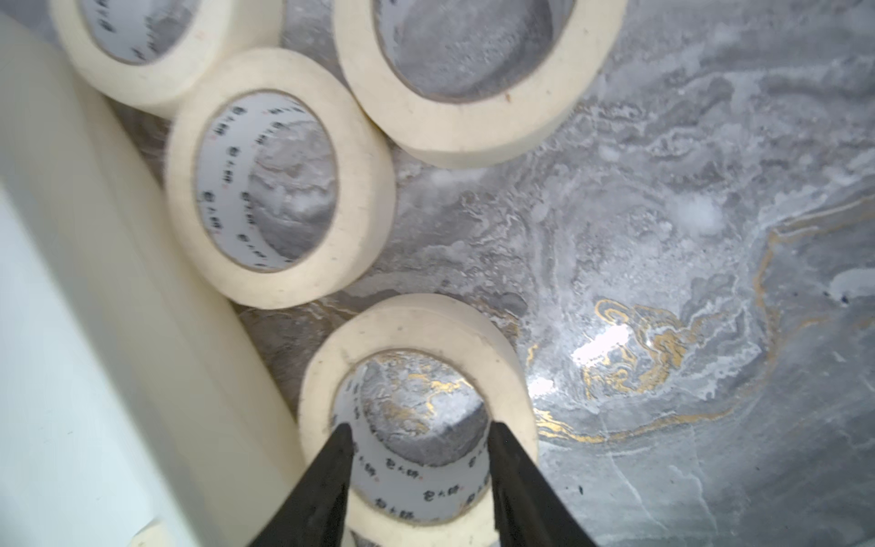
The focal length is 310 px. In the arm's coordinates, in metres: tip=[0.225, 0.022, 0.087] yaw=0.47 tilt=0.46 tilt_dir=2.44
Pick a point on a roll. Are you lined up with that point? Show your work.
Roll: at (416, 326)
Spot straight below the gripper: (452, 358)
Offset right in the image ≈ -0.012 m
Offset up in the image ≈ 0.024 m
Image right, in the arm's axes = (cos(yaw), sin(yaw)) = (cos(0.47), sin(0.47)) = (0.892, 0.453)
Image up, in the arm's axes = (-sin(yaw), cos(yaw)) = (-0.453, 0.892)
Move = offset right × image right + offset up × image up = -0.012 × (0.892, 0.453) + 0.024 × (-0.453, 0.892) = (-0.022, 0.016) m
Target = tip + move = (0.225, 0.022) + (-0.022, 0.016) = (0.203, 0.038) m
Distance to move = √((-0.022)² + 0.016²) = 0.027 m
Lined up (within 0.02 m)? 0.027 ≥ 0.02, so no
